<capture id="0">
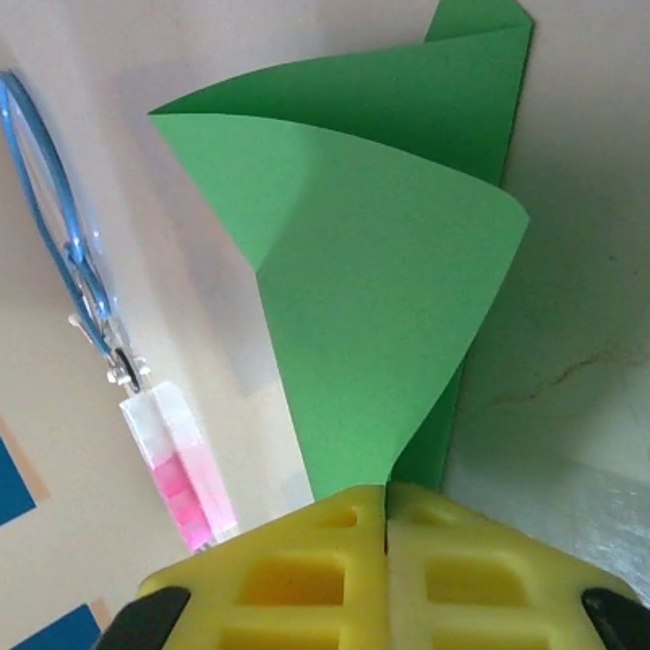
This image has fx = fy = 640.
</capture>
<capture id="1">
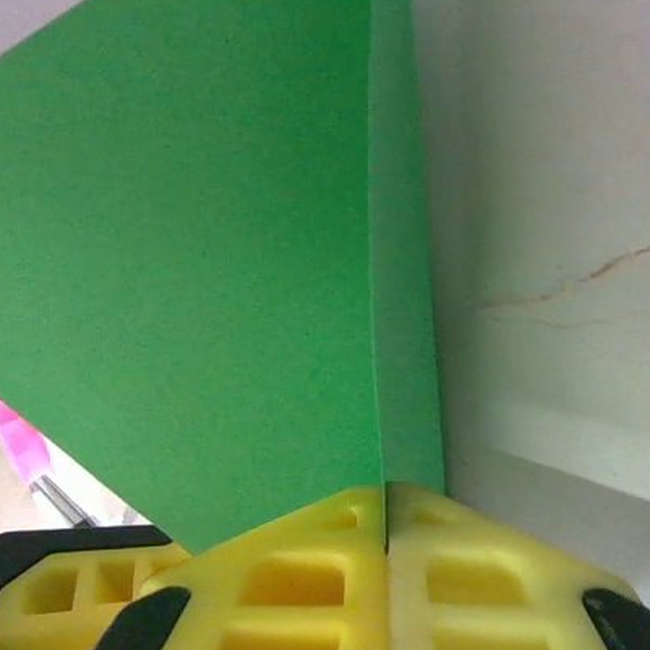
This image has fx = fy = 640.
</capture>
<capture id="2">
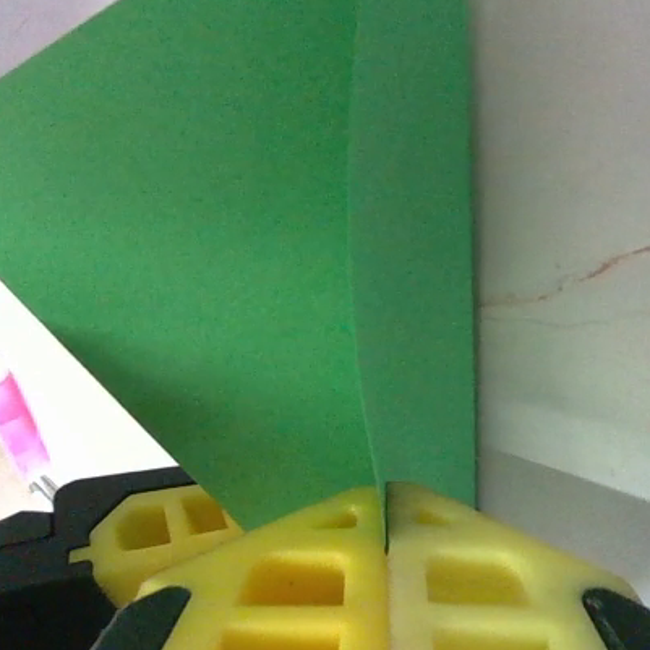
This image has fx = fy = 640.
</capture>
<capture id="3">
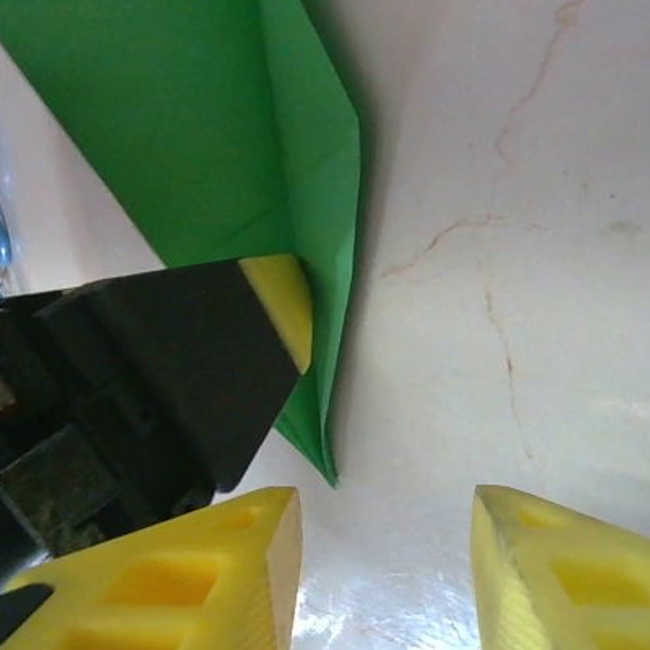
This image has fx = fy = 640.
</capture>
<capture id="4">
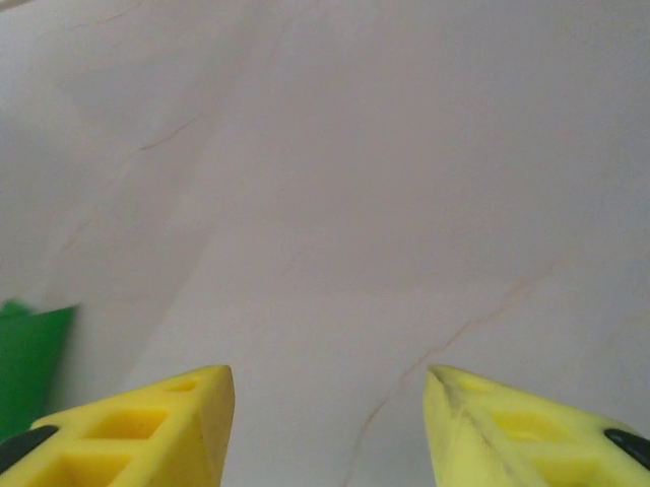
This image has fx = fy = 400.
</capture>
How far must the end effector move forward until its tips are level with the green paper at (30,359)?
124 mm
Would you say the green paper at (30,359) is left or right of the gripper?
left
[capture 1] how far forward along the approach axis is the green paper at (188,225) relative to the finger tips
34 mm
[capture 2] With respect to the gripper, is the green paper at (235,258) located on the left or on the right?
left
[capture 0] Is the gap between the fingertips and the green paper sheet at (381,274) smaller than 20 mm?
no
